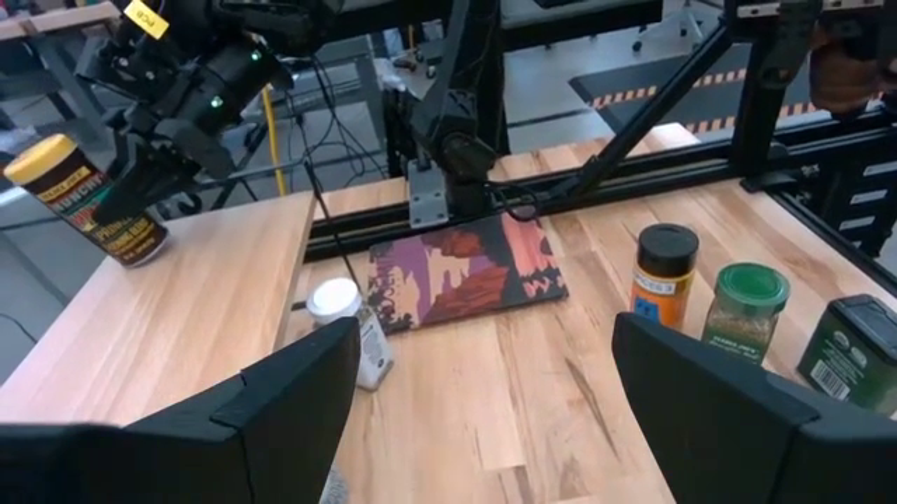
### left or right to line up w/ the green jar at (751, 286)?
To grasp the green jar at (751, 286), the jaws have to slide right.

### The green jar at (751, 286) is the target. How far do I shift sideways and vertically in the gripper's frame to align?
The in-plane displacement from the gripper axis to the green jar at (751, 286) amounts to 0.197 m right and 0.071 m down.

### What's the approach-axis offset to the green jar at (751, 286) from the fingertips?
Counting only the direction the gripper points, the green jar at (751, 286) is ahead of the jaw tips by 0.192 m.

